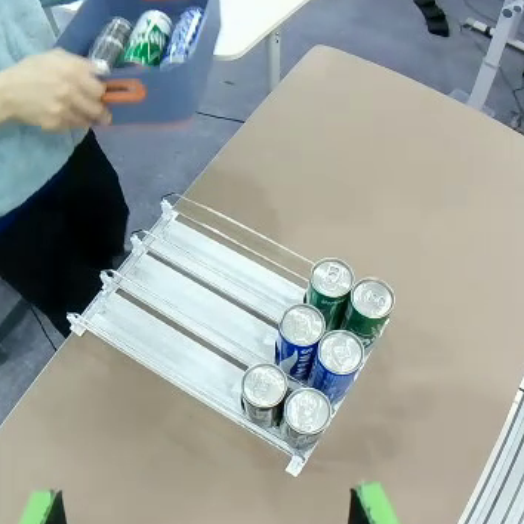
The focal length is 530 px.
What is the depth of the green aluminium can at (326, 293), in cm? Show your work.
Physical size ≈ 4.8 cm
Edge pixels: (309, 289), (349, 299)
Size in pixels = √((349 - 309)² + (299 - 289)²) = 41 px
Distance = focal length × physical size / size in pixels = 530 × 4.8 / 41 = 62.0 cm
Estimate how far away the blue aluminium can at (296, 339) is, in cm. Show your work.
Physical size ≈ 4.4 cm
Edge pixels: (279, 333), (316, 347)
Size in pixels = √((316 - 279)² + (347 - 333)²) = 40 px
Distance = focal length × physical size / size in pixels = 530 × 4.4 / 40 = 58.3 cm
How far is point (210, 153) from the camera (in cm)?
205.7
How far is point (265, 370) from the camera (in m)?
0.58
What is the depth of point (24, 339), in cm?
176.1
